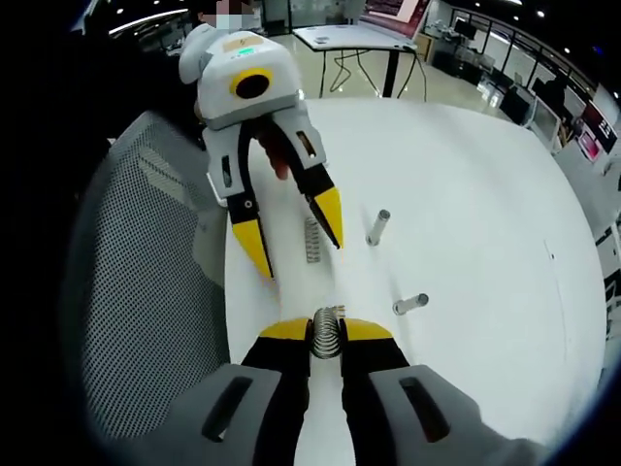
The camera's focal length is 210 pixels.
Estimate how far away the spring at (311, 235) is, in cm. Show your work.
Real size ≈ 5.5 cm
Opposite edges: (311, 218), (313, 262)
Size in the image = sqrt((313 - 311)^2 + (262 - 218)^2) = 44 px
Depth = focal length * real size / size in the image = 210 * 5.5 / 44 = 26.2 cm
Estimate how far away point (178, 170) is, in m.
0.209
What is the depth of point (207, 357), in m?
0.180
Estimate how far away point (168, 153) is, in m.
0.193
